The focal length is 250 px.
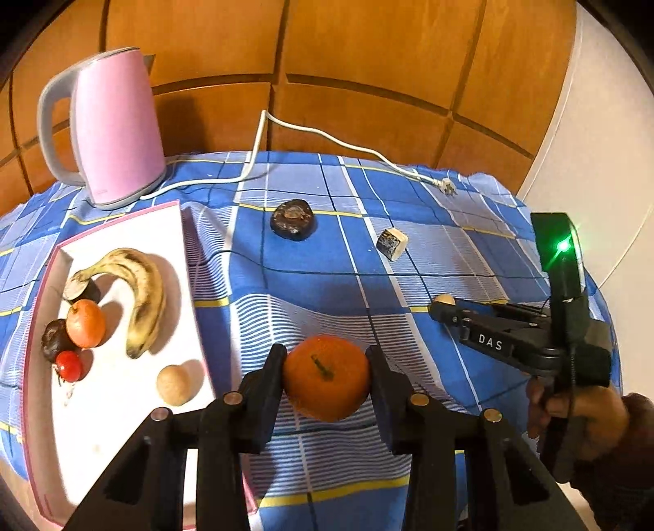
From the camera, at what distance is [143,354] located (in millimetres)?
150

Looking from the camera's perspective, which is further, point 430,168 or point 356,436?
point 430,168

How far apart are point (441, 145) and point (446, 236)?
30.8cm

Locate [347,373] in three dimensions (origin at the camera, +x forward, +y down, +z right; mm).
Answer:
(93, 34, 9)

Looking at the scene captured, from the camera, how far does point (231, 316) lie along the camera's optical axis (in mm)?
190

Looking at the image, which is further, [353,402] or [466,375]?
[466,375]

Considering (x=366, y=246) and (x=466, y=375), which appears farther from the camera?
(x=366, y=246)

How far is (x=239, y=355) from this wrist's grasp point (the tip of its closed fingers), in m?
0.075

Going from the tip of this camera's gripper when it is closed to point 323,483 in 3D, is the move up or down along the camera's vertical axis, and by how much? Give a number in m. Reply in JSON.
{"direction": "down", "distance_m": 0.088}

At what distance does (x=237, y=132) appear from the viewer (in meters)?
0.401

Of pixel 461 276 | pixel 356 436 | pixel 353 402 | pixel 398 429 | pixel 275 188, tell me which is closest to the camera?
pixel 398 429

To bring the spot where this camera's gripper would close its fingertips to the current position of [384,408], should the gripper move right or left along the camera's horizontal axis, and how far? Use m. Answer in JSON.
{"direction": "right", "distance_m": 0.020}

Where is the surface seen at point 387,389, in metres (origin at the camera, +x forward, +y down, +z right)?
(0.082, 0.037, 0.022)

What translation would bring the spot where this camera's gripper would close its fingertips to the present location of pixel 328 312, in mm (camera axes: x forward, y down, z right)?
(82, -11, 3)

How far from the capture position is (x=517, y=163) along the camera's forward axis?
0.517 meters

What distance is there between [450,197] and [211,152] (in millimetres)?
488

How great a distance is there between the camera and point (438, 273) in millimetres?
278

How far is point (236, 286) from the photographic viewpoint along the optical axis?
191 mm

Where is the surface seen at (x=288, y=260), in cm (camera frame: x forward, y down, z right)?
(24.6, -2.4, -3.6)

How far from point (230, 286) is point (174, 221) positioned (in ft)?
0.426

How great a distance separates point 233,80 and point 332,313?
0.445m

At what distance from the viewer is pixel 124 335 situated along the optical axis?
15.5 centimetres

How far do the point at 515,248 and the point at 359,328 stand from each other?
37.5cm

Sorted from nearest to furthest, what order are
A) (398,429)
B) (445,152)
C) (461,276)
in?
(398,429)
(461,276)
(445,152)

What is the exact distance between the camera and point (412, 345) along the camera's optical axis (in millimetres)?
204

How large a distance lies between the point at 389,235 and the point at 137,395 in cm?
27.7

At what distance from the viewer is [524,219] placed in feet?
1.593
